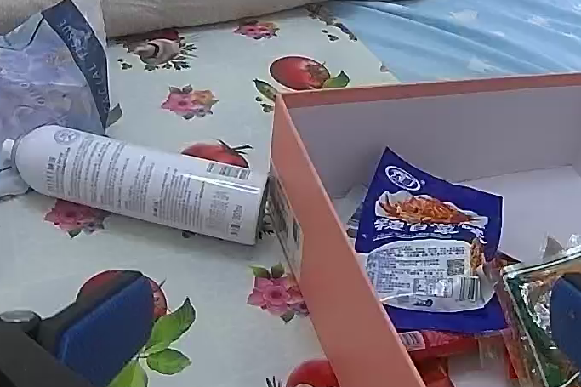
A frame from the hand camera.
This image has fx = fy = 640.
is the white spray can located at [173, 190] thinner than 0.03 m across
no
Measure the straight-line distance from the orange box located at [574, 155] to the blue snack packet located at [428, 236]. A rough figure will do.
0.26 m
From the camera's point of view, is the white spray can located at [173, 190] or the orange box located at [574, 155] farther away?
the orange box
